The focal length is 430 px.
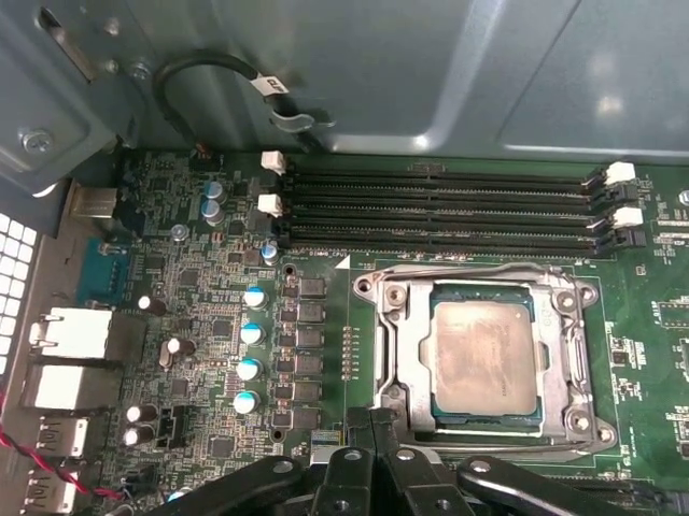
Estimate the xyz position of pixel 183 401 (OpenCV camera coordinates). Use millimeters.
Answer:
(-63, 55, 168)

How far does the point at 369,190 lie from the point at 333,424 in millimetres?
100

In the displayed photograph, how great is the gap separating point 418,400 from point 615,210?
0.369 ft

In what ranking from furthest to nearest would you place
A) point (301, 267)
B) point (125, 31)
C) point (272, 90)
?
point (301, 267) → point (272, 90) → point (125, 31)

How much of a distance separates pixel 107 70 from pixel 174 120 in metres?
0.031

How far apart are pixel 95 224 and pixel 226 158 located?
0.063 metres

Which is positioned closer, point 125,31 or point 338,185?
point 125,31

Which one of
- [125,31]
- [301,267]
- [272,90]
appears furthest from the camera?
[301,267]

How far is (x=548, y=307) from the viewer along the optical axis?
172 millimetres

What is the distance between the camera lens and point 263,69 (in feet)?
0.506

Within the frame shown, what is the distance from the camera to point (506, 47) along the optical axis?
13.6 cm

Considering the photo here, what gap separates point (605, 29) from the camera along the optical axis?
0.128 metres

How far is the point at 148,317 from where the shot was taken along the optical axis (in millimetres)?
177

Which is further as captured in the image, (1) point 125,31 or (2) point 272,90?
(2) point 272,90

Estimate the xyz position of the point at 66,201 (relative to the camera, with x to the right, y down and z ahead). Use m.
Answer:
(-0.105, -0.023, 0.161)

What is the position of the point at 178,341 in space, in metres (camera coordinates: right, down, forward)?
(-0.063, 0.030, 0.164)

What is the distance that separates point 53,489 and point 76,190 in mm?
108

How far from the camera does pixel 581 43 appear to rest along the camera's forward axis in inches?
5.26

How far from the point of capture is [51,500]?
0.476 ft

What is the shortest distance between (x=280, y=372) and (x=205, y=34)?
0.408ft

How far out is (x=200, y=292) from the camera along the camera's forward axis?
0.180 meters

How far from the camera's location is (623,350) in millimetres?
173

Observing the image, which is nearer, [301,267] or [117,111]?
[117,111]
